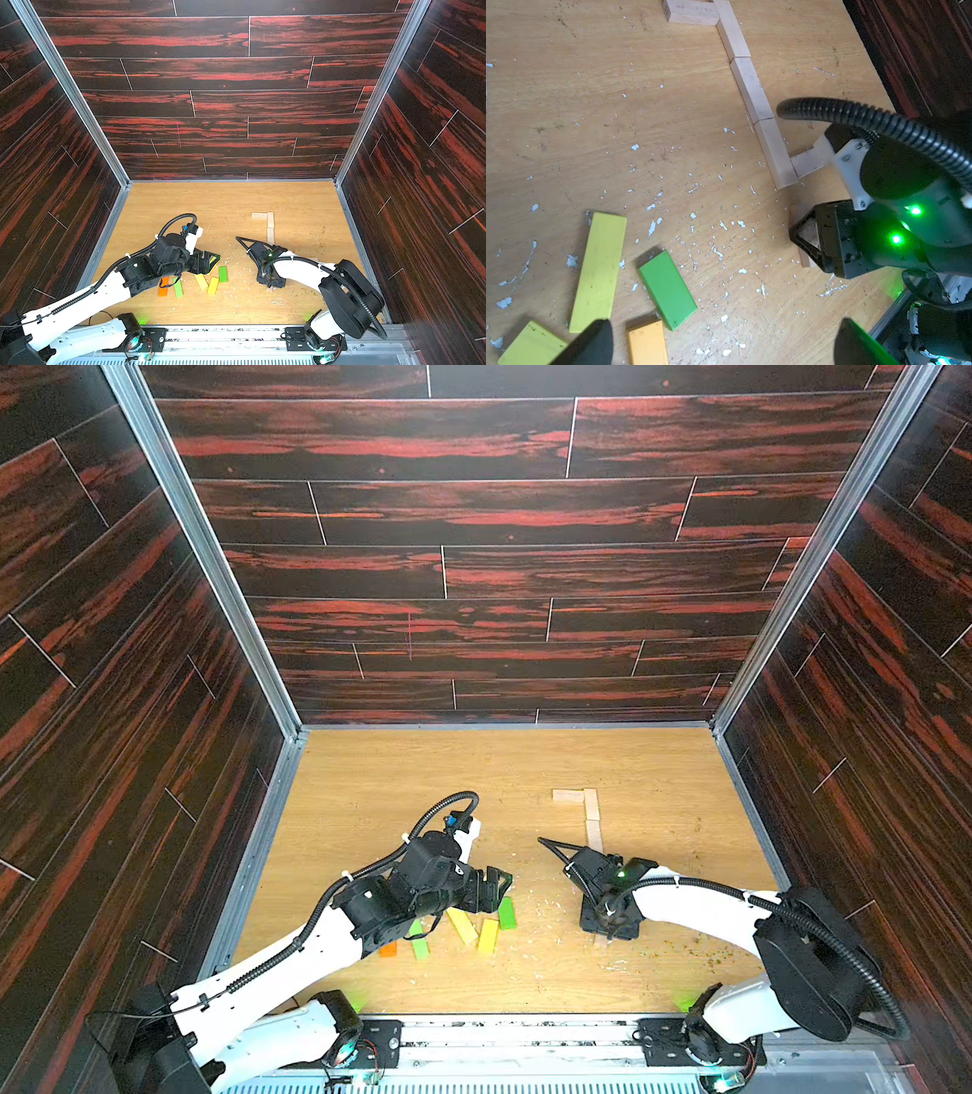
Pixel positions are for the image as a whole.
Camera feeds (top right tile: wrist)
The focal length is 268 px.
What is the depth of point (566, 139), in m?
0.254
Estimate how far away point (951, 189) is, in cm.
13.6
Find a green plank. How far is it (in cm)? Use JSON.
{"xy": [668, 291], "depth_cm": 24.2}
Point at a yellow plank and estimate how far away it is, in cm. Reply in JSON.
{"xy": [598, 270], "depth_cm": 22.4}
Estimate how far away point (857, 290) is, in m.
0.376
